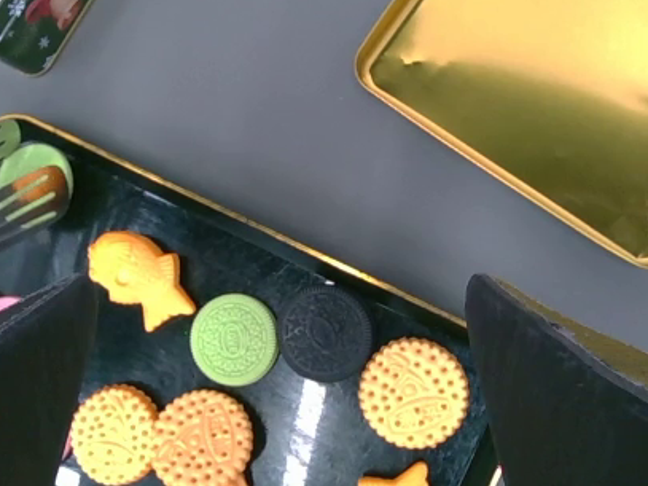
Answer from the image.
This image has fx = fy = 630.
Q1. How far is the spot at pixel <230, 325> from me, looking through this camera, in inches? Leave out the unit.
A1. 12.1

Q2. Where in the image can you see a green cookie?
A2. <32, 172>

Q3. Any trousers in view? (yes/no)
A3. no

